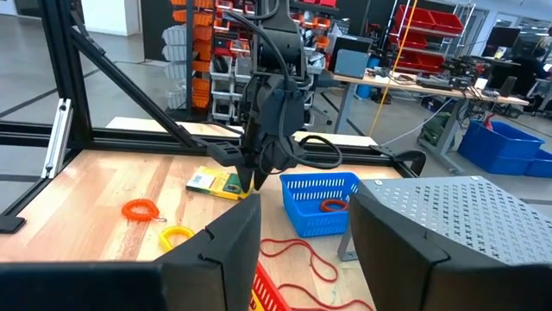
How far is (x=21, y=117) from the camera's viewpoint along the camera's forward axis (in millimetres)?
2276

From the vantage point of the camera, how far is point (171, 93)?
266.6cm

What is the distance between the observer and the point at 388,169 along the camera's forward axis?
2.272 ft

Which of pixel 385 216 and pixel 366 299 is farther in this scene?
pixel 366 299

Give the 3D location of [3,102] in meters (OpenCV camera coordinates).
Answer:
(-2.357, -0.466, 2.387)

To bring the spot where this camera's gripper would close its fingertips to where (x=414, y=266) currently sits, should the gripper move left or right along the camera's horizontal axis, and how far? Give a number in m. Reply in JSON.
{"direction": "right", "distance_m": 0.021}

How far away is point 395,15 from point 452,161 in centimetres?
202.5

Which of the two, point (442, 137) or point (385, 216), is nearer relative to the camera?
point (385, 216)

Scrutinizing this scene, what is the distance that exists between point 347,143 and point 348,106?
1987mm

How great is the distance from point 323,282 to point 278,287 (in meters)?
0.062

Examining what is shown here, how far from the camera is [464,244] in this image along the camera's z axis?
276 millimetres

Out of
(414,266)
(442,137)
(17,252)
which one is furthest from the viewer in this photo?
(442,137)

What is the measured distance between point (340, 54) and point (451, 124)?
1.467 m

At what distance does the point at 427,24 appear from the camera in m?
3.534

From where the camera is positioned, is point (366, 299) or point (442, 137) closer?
point (366, 299)

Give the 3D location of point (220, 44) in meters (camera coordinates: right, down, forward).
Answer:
(-0.431, -0.845, 2.101)

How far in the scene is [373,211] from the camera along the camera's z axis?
0.281 ft

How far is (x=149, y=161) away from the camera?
1.880ft

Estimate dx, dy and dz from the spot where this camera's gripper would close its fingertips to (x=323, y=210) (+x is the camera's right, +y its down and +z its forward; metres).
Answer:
(0.074, 0.080, 0.401)

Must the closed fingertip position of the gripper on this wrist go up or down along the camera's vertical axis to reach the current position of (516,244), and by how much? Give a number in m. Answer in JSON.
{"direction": "down", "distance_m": 0.073}

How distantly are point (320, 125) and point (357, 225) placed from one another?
9.940 feet

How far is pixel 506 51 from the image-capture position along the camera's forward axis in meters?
3.556

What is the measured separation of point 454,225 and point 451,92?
235.7cm

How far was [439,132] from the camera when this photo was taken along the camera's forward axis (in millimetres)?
2887

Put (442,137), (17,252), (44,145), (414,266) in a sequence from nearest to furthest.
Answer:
(414,266) < (17,252) < (44,145) < (442,137)

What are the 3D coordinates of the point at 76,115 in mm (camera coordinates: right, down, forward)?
(-391, -80, 538)

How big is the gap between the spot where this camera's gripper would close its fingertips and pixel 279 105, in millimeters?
279
